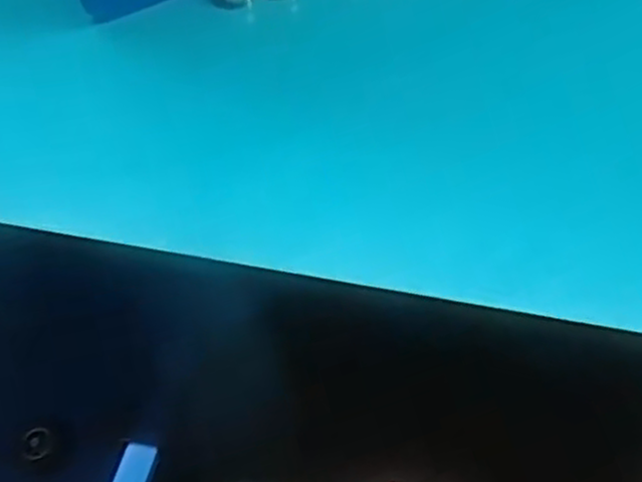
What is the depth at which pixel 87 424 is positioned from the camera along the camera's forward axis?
551 mm

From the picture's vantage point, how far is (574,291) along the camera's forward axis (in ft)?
2.57

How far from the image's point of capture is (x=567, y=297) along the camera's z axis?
2.568 feet

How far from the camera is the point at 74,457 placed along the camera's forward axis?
0.54 m

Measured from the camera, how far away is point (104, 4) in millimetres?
430

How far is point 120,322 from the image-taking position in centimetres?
57.9

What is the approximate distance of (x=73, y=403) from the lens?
0.56 m

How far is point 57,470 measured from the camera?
1.768 feet
